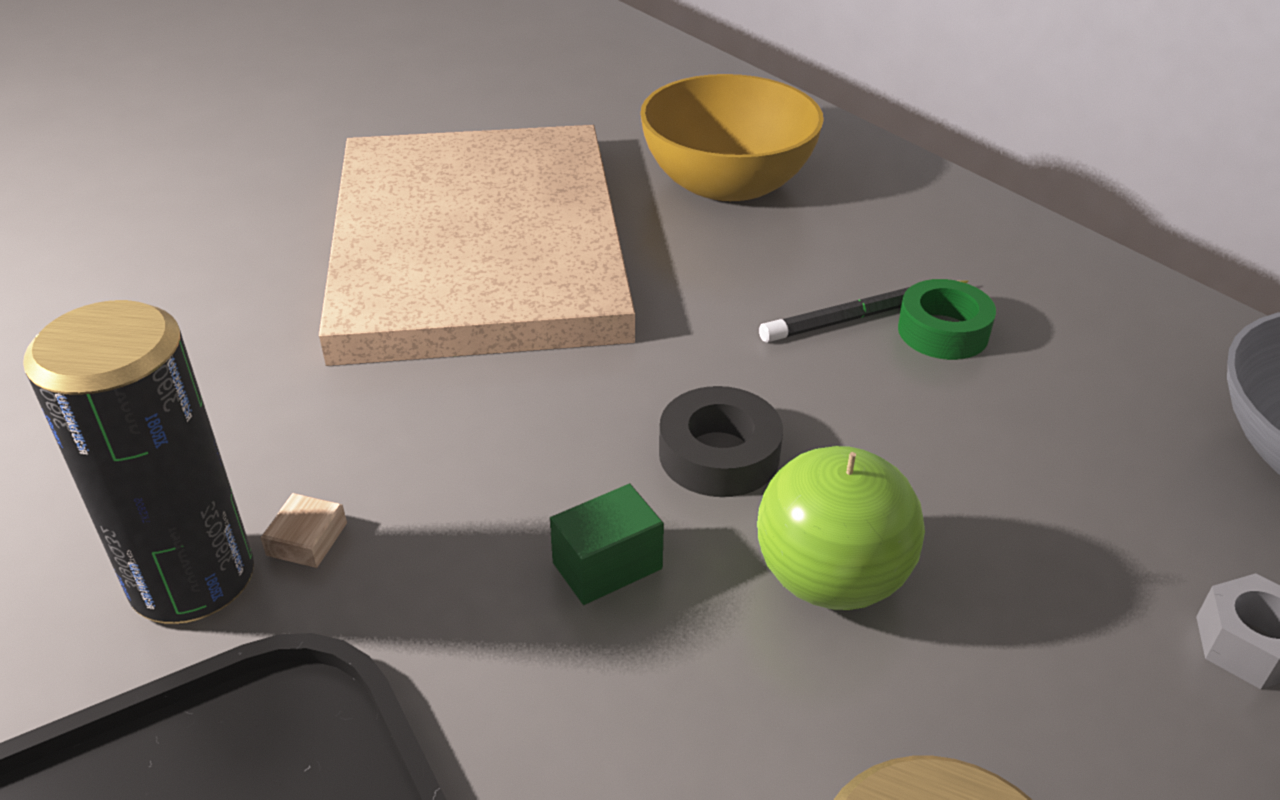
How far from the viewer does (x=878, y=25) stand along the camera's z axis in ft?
3.549

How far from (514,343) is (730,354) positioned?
118 millimetres

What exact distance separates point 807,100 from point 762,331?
0.678 feet

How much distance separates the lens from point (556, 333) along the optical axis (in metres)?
0.609

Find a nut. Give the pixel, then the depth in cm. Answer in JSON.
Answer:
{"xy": [1238, 639], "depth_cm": 44.6}

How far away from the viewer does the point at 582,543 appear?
467 millimetres

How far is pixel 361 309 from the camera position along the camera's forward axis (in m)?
0.607

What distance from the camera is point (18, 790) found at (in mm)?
410

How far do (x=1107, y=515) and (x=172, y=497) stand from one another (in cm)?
40.8

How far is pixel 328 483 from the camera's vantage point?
53.6 centimetres

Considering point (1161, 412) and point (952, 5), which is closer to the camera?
point (1161, 412)

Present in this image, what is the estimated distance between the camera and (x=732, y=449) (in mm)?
529

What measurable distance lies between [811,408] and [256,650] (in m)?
0.292

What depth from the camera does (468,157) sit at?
73.7 centimetres

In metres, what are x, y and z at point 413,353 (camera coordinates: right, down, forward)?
(-0.122, -0.025, 0.606)

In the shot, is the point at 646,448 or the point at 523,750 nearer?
the point at 523,750

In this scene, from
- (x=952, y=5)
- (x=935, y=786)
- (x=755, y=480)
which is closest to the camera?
(x=935, y=786)

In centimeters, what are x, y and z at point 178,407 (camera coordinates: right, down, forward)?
(-17.0, 0.3, 41.2)
